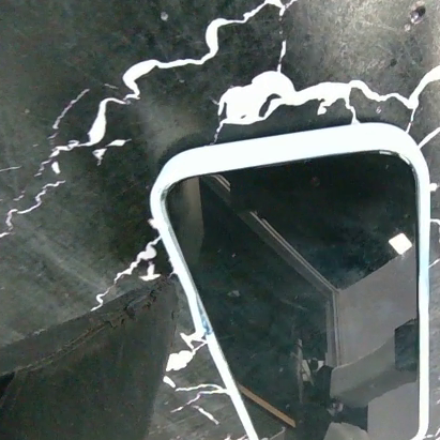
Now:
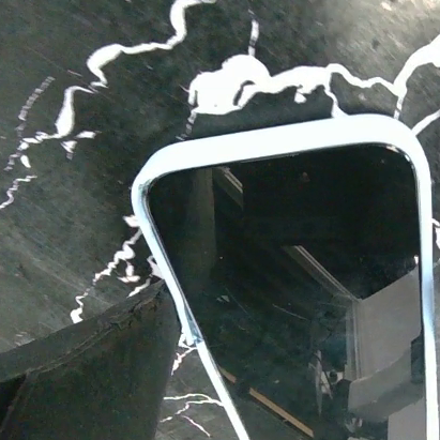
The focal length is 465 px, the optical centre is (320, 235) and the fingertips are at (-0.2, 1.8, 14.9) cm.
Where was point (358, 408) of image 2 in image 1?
[340, 394]
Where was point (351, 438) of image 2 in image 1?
[333, 423]
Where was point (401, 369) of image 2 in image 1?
[385, 356]
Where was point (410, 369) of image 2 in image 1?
[395, 356]
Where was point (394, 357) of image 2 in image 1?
[376, 344]
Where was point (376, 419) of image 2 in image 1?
[356, 404]
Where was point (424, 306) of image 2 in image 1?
[421, 299]
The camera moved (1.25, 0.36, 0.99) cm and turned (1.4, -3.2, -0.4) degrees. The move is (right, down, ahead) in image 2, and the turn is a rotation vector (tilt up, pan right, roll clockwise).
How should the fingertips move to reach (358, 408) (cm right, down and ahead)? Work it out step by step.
Match in image 1: (340, 394)
Lens distortion: small
Without the rotation = (340, 394) rotated by (-1.4, 3.2, 0.4) degrees = (365, 408)
Shift in x = 365 − 358 = 7 px, too small to triangulate
Depth by eye ≈ 17.4 cm
Right of the camera = (x − centre x) × depth / focal length = (358 − 320) × 17.4 / 465 = 1.4 cm
Down from the camera = (y − centre y) × depth / focal length = (408 − 235) × 17.4 / 465 = 6.5 cm
Offset = (right, down, depth) − fingertips = (1.4, 6.5, 17.4) − (-0.2, 1.8, 14.9) = (1.6, 4.7, 2.5) cm
If I closed now, would that point be between the fingertips? no
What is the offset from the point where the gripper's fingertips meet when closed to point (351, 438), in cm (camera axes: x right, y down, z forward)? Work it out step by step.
Match in image 1: (333, 423)
Lens distortion: small
Without the rotation = (333, 423) rotated by (-1.4, 3.2, 0.4) degrees = (358, 437)
Shift in x = 358 − 351 = 7 px, too small to triangulate
Depth by eye ≈ 18.4 cm
Right of the camera = (x − centre x) × depth / focal length = (351 − 320) × 18.4 / 465 = 1.2 cm
Down from the camera = (y − centre y) × depth / focal length = (438 − 235) × 18.4 / 465 = 8.0 cm
Offset = (right, down, depth) − fingertips = (1.2, 8.0, 18.4) − (-0.2, 1.8, 14.9) = (1.4, 6.2, 3.5) cm
If I closed now, would that point be between the fingertips? no
